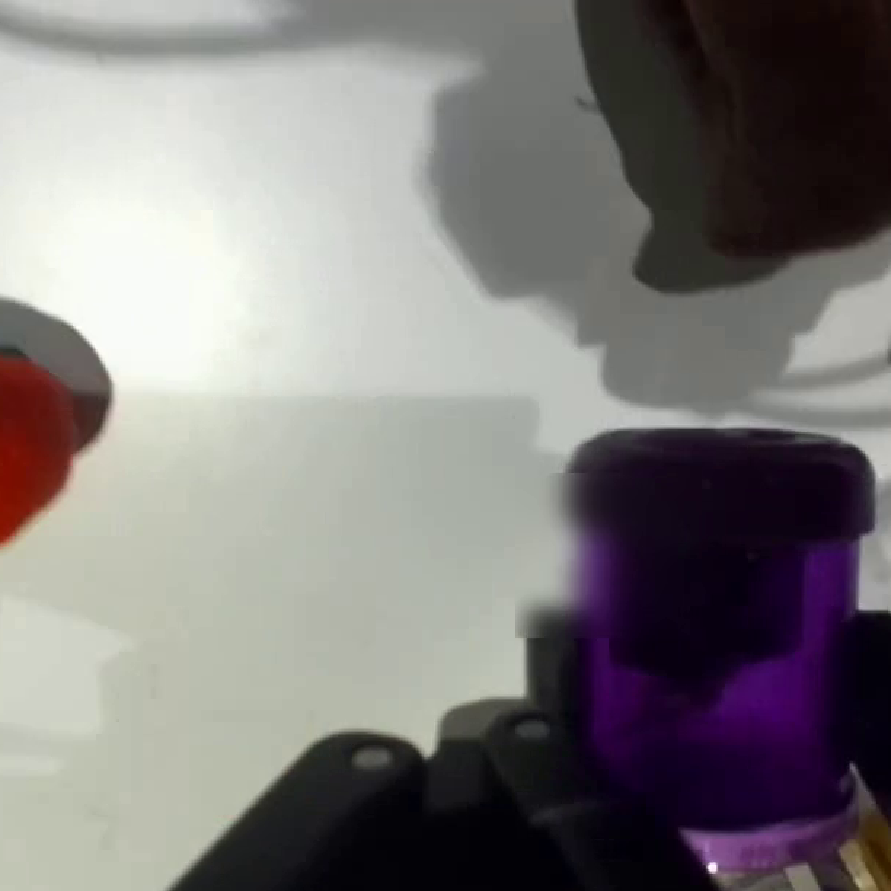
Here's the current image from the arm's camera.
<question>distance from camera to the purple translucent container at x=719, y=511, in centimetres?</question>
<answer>14 centimetres</answer>
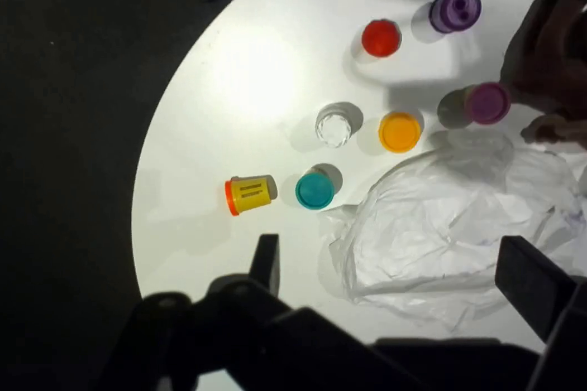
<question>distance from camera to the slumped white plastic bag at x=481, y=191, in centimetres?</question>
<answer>53 centimetres</answer>
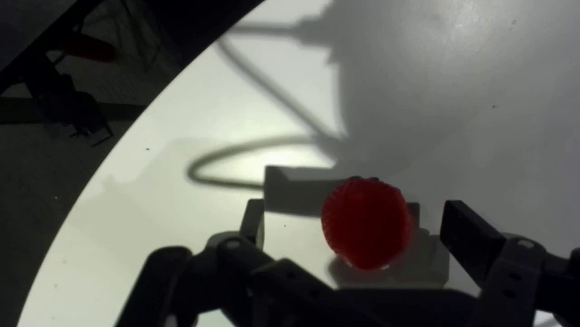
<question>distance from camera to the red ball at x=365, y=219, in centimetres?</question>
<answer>16 centimetres</answer>
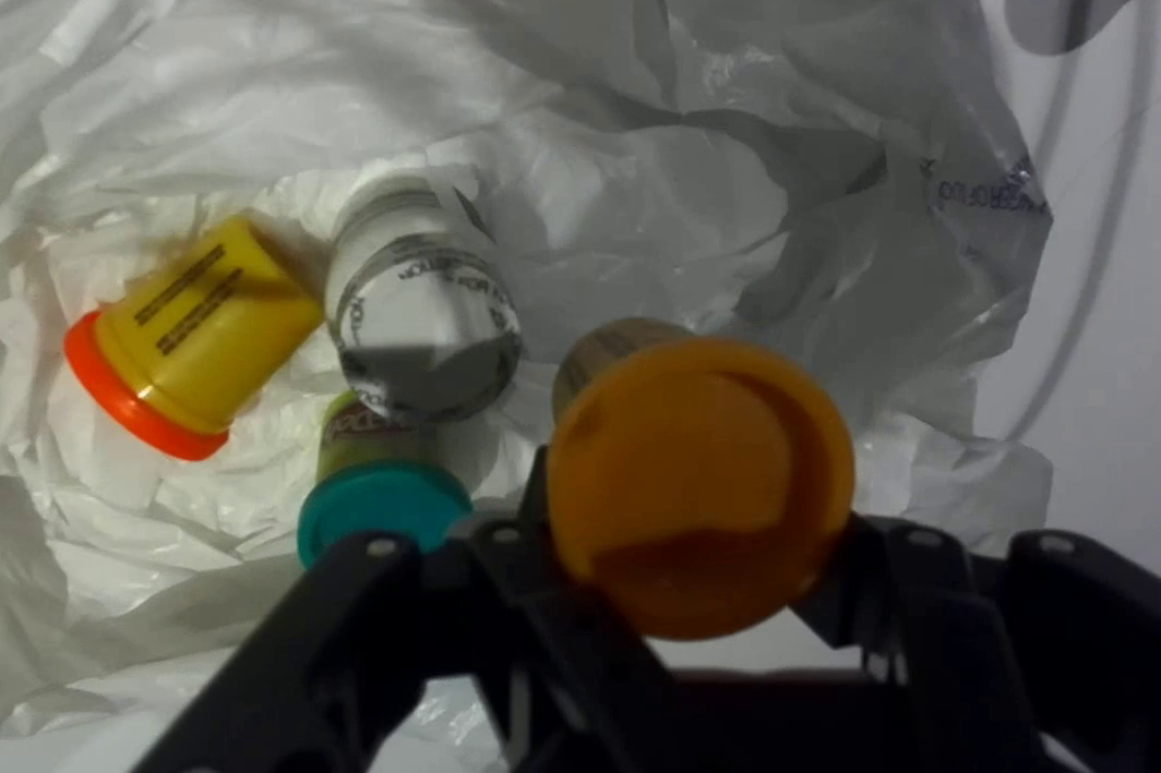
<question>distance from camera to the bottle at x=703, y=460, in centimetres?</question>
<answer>13 centimetres</answer>
